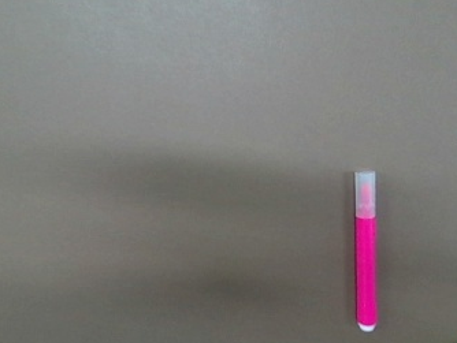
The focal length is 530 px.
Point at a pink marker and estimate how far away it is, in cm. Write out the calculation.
Pixel: (364, 179)
Endpoints: (364, 171), (366, 331)
Apparent span = √((366 − 364)² + (331 − 171)²) = 160 px
Actual span ≈ 13.3 cm
Depth = focal length × actual span ÷ apparent span = 530 × 13.3 ÷ 160 = 44.1 cm
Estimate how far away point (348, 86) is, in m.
0.394
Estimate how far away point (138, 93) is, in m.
0.392
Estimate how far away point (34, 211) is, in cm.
41.2
